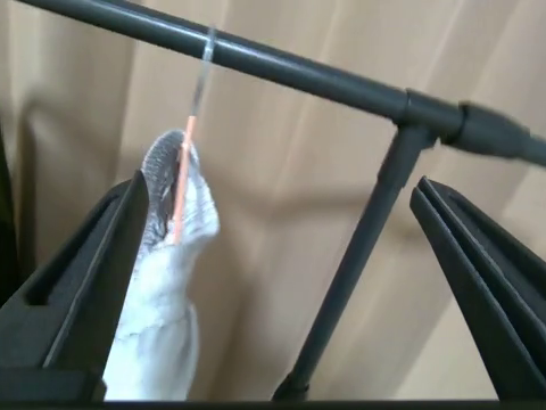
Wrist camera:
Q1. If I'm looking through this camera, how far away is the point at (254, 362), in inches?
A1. 26.3 in

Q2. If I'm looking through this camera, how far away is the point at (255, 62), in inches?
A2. 10.1 in

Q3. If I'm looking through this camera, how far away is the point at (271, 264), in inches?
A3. 22.5 in

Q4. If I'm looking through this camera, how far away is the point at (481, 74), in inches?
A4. 17.4 in

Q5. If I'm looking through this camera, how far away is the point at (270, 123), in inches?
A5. 18.3 in

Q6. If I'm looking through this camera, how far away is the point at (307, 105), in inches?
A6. 17.9 in

